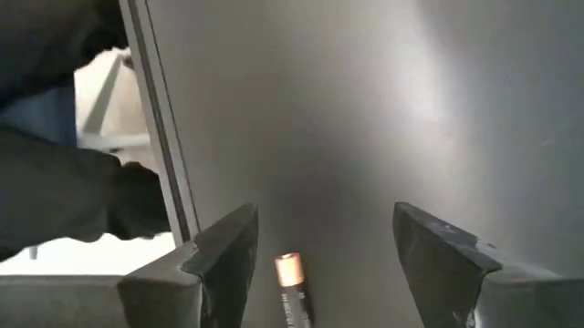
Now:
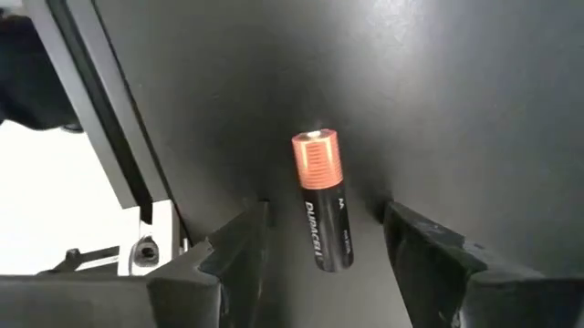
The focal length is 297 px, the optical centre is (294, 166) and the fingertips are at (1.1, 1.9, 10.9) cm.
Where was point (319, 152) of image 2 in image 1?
[290, 265]
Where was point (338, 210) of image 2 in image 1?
[302, 299]
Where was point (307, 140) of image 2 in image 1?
[282, 259]
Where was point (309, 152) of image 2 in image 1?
[284, 265]
